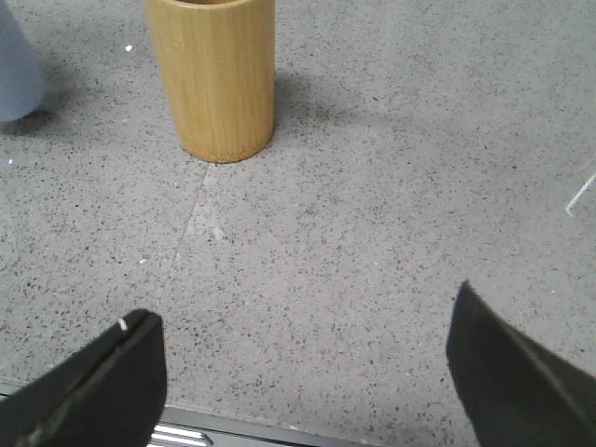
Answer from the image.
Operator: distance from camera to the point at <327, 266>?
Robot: 31.1 centimetres
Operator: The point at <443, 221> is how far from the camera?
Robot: 33.4 centimetres
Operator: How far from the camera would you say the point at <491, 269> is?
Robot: 31.3 centimetres
